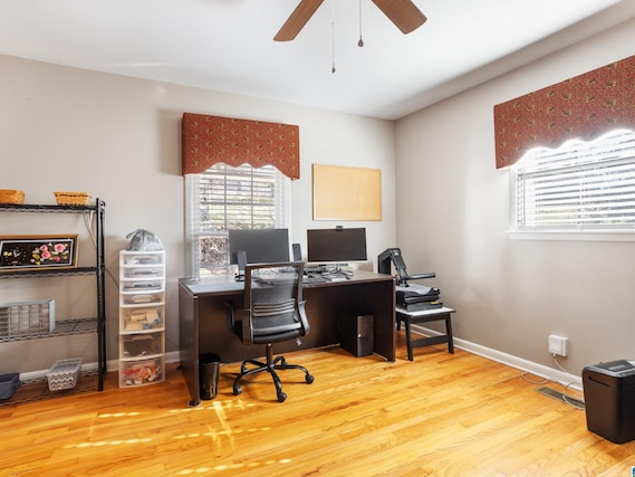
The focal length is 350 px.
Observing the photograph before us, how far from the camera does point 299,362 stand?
313 cm

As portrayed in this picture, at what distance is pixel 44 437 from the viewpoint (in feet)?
6.33

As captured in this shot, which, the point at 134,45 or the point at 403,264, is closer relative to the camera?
the point at 134,45

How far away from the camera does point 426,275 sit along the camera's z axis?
349 centimetres

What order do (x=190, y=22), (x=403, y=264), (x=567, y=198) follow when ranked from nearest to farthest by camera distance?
(x=190, y=22) < (x=567, y=198) < (x=403, y=264)

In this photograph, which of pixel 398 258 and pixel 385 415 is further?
pixel 398 258

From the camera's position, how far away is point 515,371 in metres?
2.93

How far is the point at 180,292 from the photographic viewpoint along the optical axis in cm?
286

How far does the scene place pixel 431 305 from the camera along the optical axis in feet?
11.0

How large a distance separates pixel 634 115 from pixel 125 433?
3.64 meters

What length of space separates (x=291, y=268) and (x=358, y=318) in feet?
2.97

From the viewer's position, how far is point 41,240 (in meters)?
2.54

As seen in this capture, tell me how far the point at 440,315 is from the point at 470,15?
7.79 ft

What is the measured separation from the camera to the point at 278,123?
137 inches

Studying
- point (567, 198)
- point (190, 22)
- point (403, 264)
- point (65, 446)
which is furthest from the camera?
point (403, 264)

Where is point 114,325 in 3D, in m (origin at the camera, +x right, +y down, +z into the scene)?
(-1.74, 0.75, 2.89)

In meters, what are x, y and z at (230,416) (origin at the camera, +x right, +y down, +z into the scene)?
(-0.56, 1.14, 2.20)

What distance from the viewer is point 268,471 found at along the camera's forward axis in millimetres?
1686

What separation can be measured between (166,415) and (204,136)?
7.35ft

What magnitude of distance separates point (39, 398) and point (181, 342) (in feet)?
3.27

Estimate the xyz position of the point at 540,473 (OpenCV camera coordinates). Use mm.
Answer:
(1076, 1133, 1719)

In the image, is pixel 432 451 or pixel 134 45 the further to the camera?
pixel 134 45

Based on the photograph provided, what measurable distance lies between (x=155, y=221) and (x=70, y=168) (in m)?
0.76
